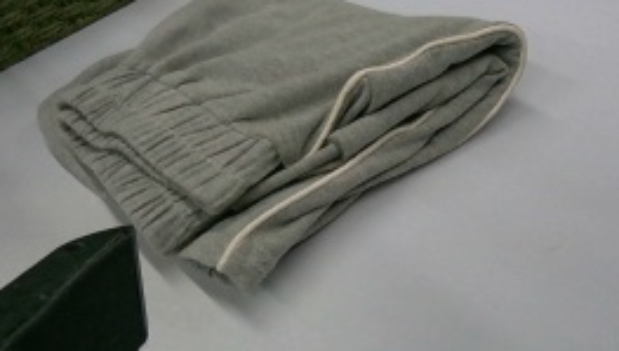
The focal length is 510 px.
<question>What's the camera depth reading for the surface at [467, 321]?</question>
<answer>19 centimetres</answer>
<question>What's the z-distance of the surface at [511, 281] from the camera?</question>
<answer>19 centimetres</answer>
<question>Which is the more distant of the surface at [271, 83] and the surface at [514, 321]?</question>
<answer>The surface at [271, 83]</answer>
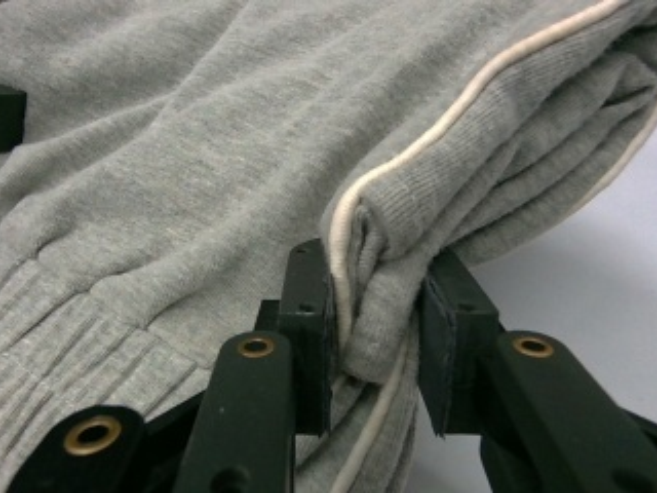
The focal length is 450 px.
<question>What's the camera depth reading for the surface at [95, 344]?</question>
<answer>10 centimetres</answer>
<question>What's the z-distance of the surface at [216, 40] from the camera?</question>
<answer>15 centimetres</answer>
<question>Which is the more distant of the surface at [641, 46] and the surface at [627, 366]?</question>
<answer>The surface at [627, 366]</answer>
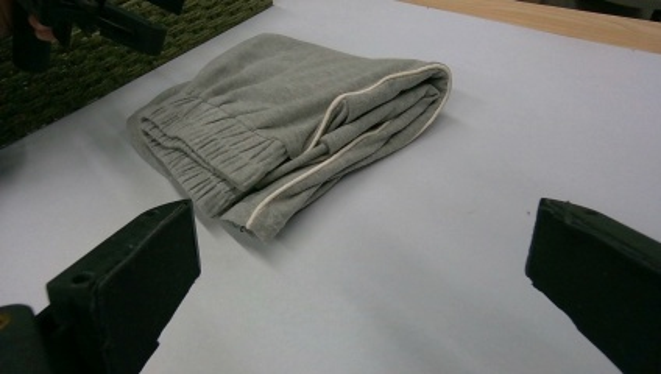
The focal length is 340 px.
<question>What's the camera depth reading for the surface at [438, 86]?</question>
<answer>25 centimetres</answer>
<question>What's the z-distance of the surface at [585, 268] from the camera?</question>
<answer>7 centimetres</answer>
<question>Which is the more distant of the surface at [329, 47] and the surface at [583, 268]?</question>
<answer>The surface at [329, 47]</answer>
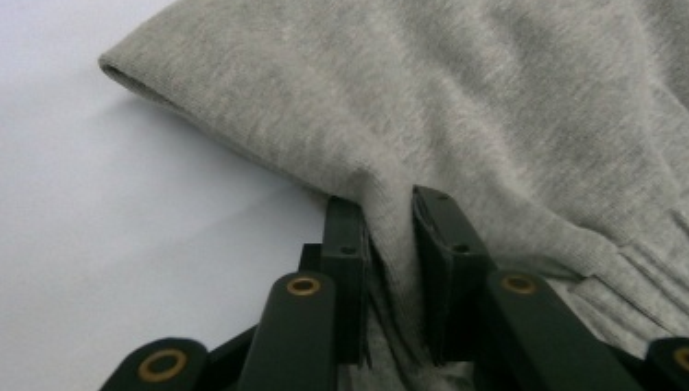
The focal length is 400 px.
<question>What's the camera depth reading for the surface at [441, 253]?</question>
<answer>7 centimetres</answer>
<question>What's the z-distance of the surface at [363, 176] from the camera?</question>
<answer>8 centimetres</answer>
<question>Which is the more distant of the surface at [546, 236] and the surface at [48, 214]?</question>
<answer>The surface at [48, 214]</answer>
